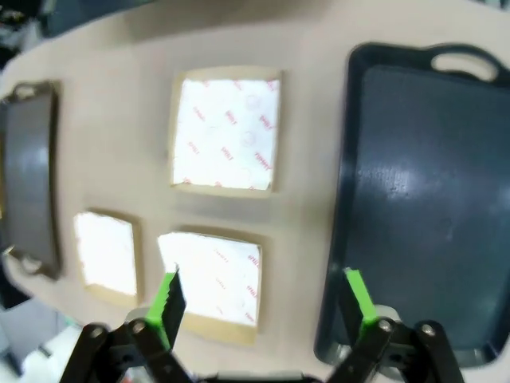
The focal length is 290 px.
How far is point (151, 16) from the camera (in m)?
0.356
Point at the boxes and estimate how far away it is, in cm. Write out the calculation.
Location: (225, 132)
Edges: (218, 194), (229, 66)
Size in pixels = √((229 − 218)² + (194 − 66)²) = 128 px
True size ≈ 16.2 cm
Depth = focal length × true size ÷ size in pixels = 290 × 16.2 ÷ 128 = 36.7 cm
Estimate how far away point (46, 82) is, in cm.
41.4
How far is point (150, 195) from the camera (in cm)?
39.3
